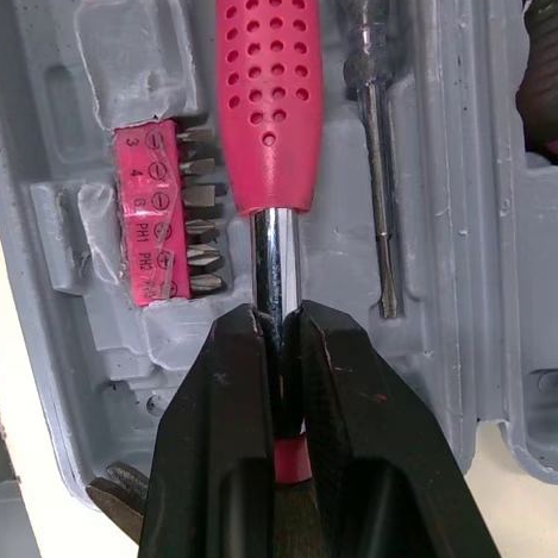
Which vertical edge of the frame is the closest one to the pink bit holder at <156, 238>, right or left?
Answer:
left
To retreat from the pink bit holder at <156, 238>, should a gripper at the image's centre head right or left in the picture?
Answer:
right
